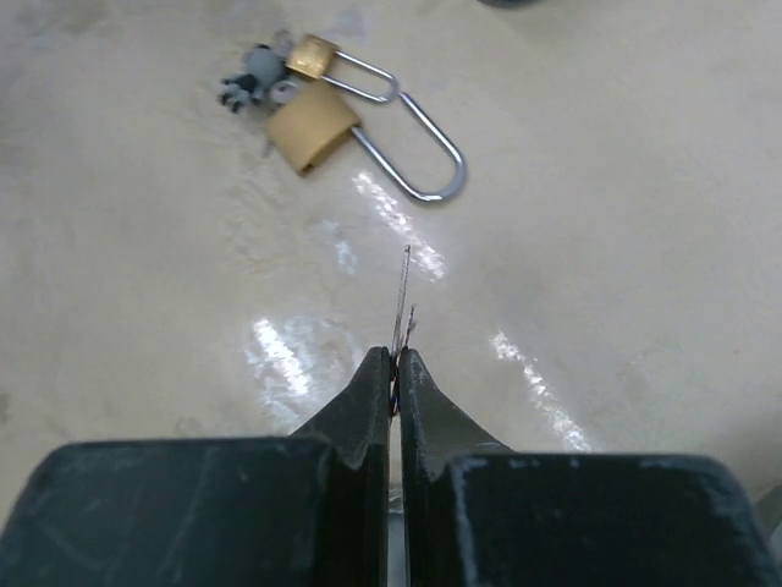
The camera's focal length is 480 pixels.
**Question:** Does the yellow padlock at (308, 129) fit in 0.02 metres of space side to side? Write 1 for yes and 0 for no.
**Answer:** 0

